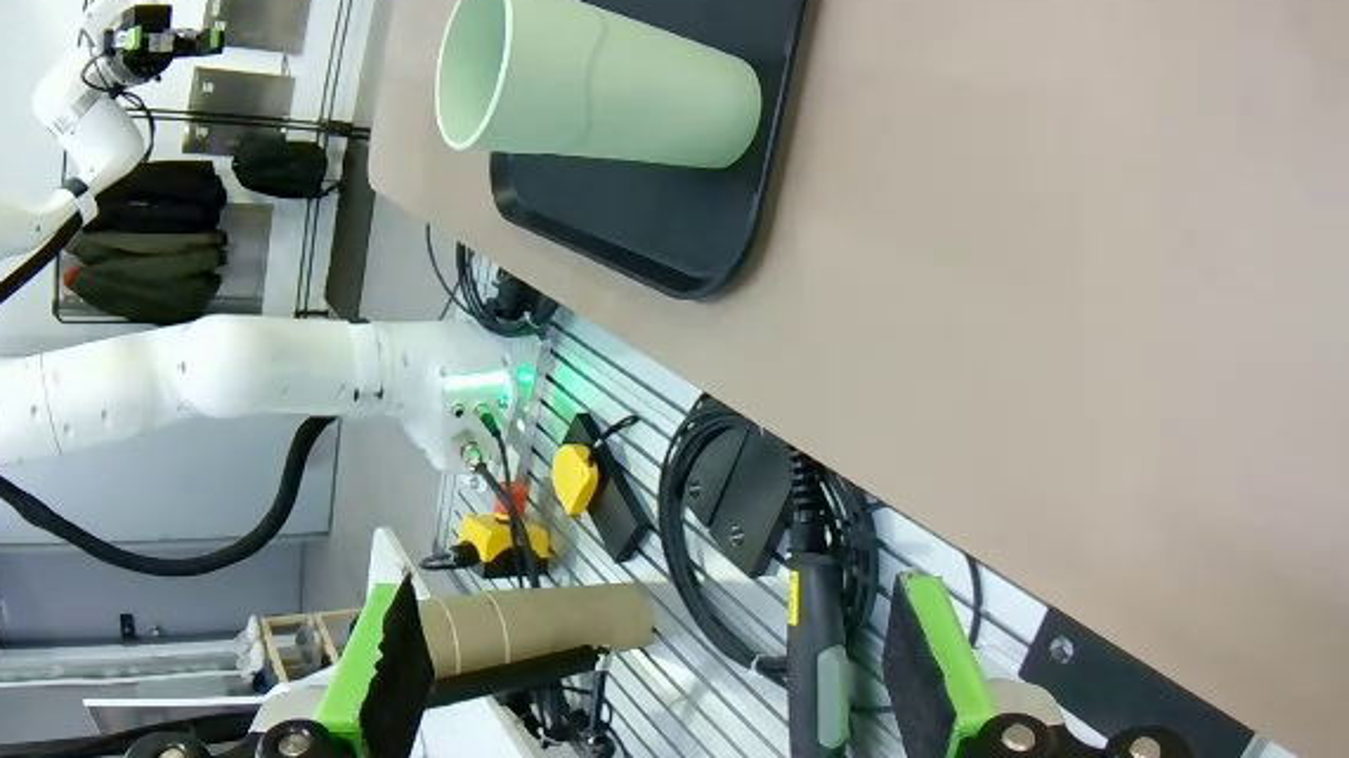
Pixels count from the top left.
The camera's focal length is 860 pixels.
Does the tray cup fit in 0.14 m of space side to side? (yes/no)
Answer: Yes
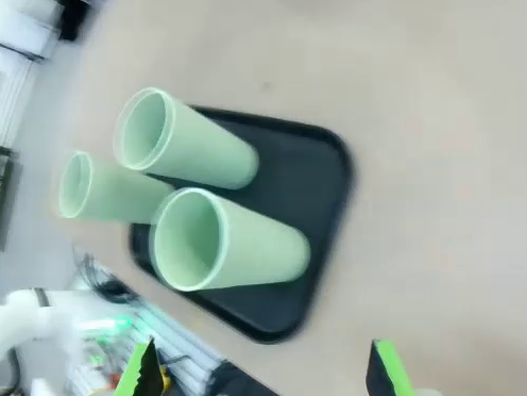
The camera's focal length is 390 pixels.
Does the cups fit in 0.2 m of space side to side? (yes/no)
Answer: Yes
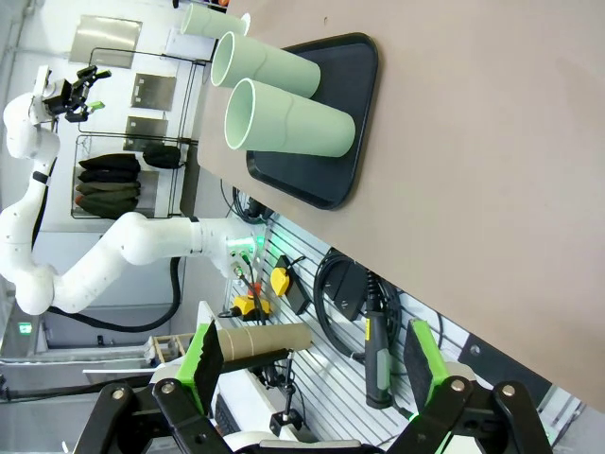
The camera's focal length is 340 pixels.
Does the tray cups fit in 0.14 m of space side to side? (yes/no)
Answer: Yes
